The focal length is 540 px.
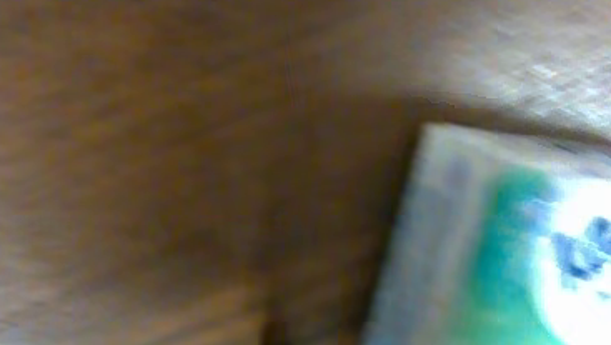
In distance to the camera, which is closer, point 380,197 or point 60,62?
point 60,62

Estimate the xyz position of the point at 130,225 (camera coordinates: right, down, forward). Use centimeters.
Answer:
(-2.7, 0.8, 8.3)

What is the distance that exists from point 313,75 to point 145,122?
0.027 metres

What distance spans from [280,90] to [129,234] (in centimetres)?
3.2

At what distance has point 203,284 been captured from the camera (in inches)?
3.51

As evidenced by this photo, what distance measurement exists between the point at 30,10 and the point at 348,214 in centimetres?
5.7

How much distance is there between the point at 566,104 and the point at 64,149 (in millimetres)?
86

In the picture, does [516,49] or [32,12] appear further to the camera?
[516,49]

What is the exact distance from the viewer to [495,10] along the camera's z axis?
0.091 m

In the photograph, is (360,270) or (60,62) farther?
(360,270)

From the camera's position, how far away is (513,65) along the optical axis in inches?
3.72

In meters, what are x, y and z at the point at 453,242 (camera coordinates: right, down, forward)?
(0.023, 0.011, 0.086)

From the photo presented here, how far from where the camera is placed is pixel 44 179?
0.078m

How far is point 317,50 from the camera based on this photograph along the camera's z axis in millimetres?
84

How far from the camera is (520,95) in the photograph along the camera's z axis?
9.6cm

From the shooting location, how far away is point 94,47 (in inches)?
2.94

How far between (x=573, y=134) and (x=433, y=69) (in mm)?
32

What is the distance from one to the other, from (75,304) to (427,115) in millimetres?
65

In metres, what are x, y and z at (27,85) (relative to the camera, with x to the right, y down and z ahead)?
(-0.038, -0.012, 0.074)

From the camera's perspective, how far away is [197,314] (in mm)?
90

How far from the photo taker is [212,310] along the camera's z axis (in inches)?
3.58
